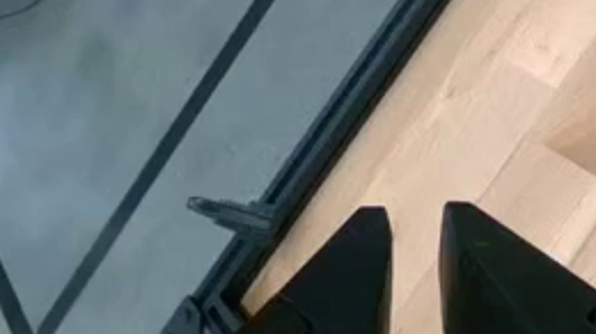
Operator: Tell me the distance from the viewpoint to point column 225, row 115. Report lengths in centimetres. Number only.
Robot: 197.4
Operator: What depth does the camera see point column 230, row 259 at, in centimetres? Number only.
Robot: 49.2
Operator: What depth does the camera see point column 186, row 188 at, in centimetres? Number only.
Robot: 198.1
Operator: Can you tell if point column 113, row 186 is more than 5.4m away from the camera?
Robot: Nope.
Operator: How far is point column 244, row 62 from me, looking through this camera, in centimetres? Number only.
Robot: 199.2
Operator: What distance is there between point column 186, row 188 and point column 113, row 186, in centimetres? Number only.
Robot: 33.0
